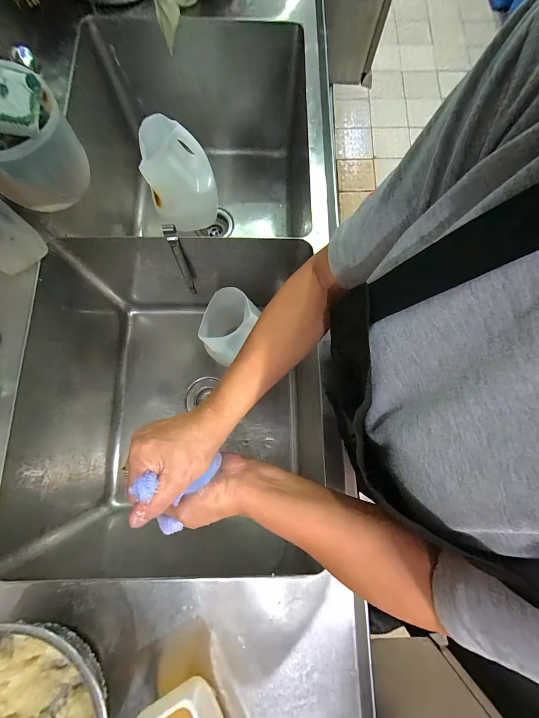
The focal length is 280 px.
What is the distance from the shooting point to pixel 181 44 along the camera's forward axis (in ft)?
2.045

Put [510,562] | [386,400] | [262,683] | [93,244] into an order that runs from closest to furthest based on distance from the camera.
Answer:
[510,562] < [386,400] < [262,683] < [93,244]

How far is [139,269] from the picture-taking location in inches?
22.87

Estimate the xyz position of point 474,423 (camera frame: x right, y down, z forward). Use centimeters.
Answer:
(12.0, 3.8, 16.6)

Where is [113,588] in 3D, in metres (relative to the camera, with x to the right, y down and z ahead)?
(-0.210, 0.310, 0.380)

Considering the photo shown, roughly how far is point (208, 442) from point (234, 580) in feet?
0.818

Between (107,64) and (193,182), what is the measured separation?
31.0 cm

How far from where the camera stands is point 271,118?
2.750 feet

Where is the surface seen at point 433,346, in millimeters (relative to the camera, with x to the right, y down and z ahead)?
(107, -8, 185)

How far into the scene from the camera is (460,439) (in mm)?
172

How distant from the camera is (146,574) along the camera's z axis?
0.384 metres

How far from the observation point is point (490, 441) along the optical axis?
0.161 metres

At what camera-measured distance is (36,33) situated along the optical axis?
0.502m

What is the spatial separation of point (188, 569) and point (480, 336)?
0.448 meters

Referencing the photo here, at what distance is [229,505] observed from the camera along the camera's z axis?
284 mm

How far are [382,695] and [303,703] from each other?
0.225m

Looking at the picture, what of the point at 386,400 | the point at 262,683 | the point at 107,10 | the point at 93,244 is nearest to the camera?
the point at 386,400

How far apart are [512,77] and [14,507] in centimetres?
72.2

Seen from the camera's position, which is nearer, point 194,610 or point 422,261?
point 422,261

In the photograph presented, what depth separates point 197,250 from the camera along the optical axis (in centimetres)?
52.2

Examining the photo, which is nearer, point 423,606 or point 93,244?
point 423,606

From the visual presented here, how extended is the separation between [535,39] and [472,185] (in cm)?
6.1

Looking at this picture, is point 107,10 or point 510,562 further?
point 107,10
